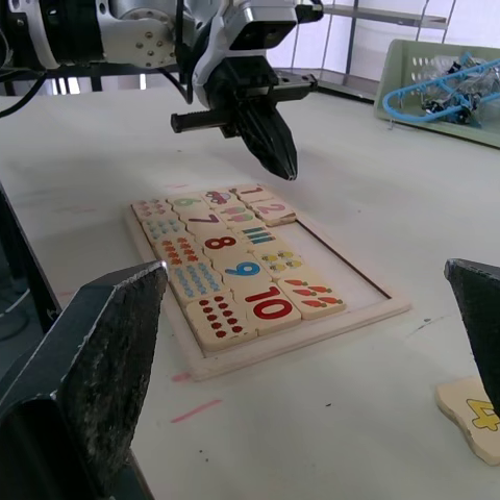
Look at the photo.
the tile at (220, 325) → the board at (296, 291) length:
0.051 meters
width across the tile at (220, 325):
0.028 meters
